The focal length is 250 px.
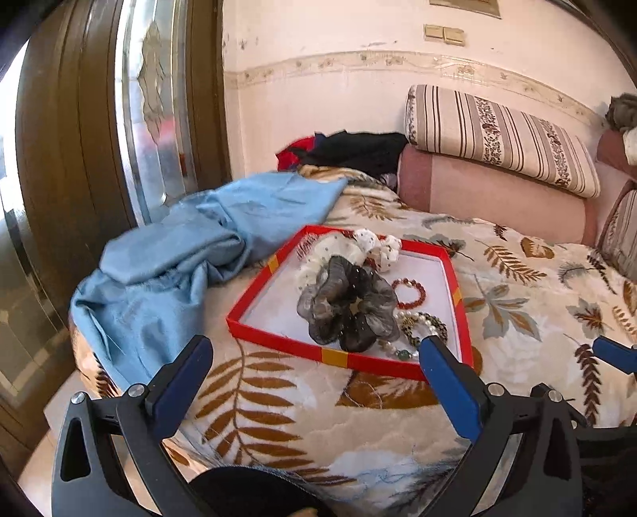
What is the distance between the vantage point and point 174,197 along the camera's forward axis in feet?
3.024

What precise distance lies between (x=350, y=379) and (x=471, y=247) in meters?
0.416

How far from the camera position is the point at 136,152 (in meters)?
0.671

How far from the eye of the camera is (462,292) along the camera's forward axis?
0.335 metres

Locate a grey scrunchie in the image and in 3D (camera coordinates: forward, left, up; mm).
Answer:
[346,304], at (233, -29, -37)

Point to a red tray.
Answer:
(275, 347)

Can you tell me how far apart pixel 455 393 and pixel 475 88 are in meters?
1.087

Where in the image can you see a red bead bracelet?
(410, 292)

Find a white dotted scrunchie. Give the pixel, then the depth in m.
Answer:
(378,247), 0.357 m

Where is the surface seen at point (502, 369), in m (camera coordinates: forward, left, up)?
(0.206, -0.217, -0.121)

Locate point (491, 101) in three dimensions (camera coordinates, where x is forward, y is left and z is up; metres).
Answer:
(0.610, -0.689, 0.652)

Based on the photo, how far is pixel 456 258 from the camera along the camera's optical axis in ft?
1.384

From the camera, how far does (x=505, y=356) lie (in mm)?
223

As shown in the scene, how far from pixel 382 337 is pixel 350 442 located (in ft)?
0.336

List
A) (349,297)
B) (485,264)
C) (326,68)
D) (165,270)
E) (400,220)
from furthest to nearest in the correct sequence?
(326,68) > (400,220) > (485,264) > (165,270) > (349,297)

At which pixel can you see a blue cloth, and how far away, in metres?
[179, 255], 0.305 metres

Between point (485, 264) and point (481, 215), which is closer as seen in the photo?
point (485, 264)

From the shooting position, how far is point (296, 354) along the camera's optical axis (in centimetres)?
24.2

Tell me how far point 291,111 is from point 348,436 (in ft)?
3.950

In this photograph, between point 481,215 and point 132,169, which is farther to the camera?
point 132,169

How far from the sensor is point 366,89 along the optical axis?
80.7 cm

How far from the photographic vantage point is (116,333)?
0.801 feet
